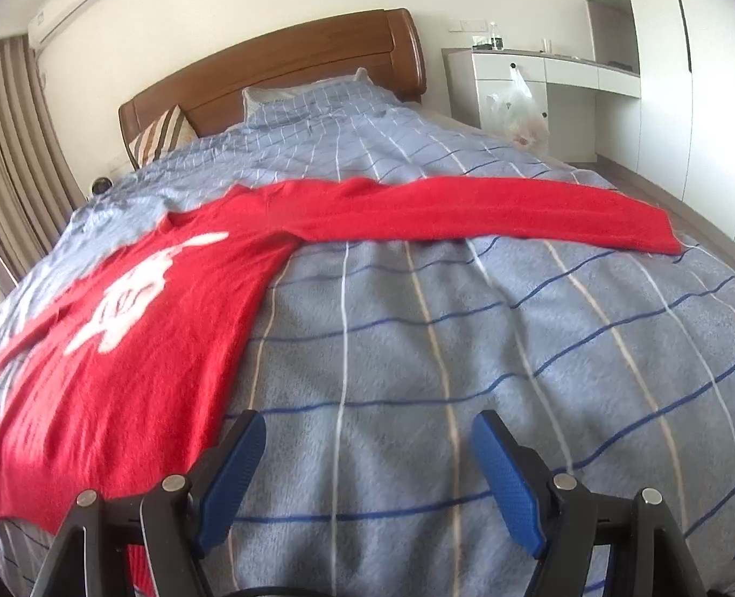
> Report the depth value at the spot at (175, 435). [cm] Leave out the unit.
14
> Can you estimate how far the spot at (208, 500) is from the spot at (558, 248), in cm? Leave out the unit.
22
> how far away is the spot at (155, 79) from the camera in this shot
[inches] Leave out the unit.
53
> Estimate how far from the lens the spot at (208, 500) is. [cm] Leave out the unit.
6
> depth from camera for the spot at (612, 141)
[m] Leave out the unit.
1.64
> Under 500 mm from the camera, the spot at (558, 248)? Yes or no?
yes
